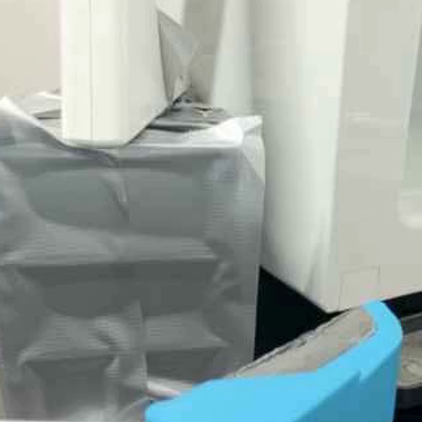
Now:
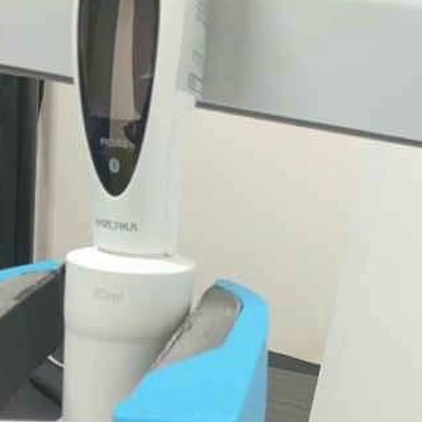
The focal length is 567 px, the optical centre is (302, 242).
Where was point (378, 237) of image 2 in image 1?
out of view
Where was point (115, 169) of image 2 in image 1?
out of view
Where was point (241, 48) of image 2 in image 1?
out of view
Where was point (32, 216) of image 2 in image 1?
out of view
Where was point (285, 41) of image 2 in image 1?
out of view
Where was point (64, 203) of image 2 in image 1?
out of view
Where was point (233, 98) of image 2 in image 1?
out of view
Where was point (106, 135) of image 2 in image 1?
out of view
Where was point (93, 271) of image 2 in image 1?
out of view
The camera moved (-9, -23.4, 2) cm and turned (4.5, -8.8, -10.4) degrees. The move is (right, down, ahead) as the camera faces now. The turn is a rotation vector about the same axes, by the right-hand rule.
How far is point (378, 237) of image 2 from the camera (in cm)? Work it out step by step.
Match in image 1: out of view, so can't triangulate
Depth by eye ~ 41.3 cm
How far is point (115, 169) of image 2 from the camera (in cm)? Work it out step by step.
Match in image 1: out of view, so can't triangulate
Depth by eye ~ 11.6 cm
